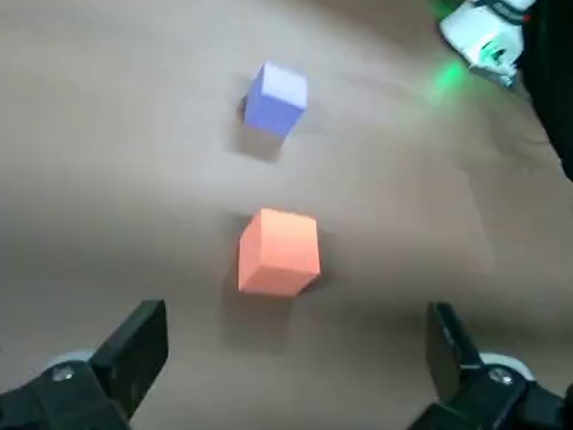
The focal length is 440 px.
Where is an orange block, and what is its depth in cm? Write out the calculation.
Location: (279, 244)
Endpoints: (277, 294), (282, 212)
Size in pixels = √((282 - 277)² + (294 - 212)²) = 82 px
Actual size ≈ 8.5 cm
Distance = focal length · actual size / size in pixels = 440 · 8.5 / 82 = 45.6 cm
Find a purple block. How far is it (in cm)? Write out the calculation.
Location: (276, 105)
Endpoints: (265, 130), (288, 70)
Size in pixels = √((288 - 265)² + (130 - 70)²) = 64 px
Actual size ≈ 8.2 cm
Distance = focal length · actual size / size in pixels = 440 · 8.2 / 64 = 56.4 cm
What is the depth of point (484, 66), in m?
1.024
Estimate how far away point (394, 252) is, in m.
0.573
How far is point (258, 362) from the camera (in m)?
0.408
